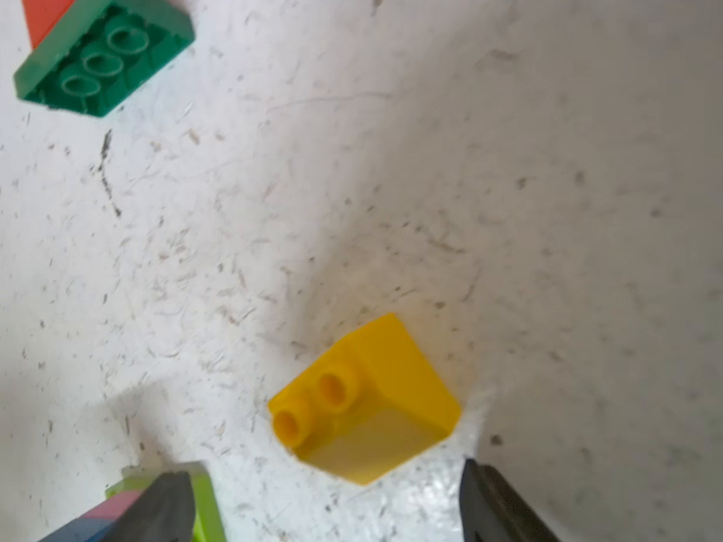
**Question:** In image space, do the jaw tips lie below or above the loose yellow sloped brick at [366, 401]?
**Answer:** below

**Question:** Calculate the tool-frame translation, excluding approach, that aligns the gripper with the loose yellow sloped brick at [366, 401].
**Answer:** right: 10 mm and up: 23 mm

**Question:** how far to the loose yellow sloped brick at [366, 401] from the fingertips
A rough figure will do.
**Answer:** 1 inch

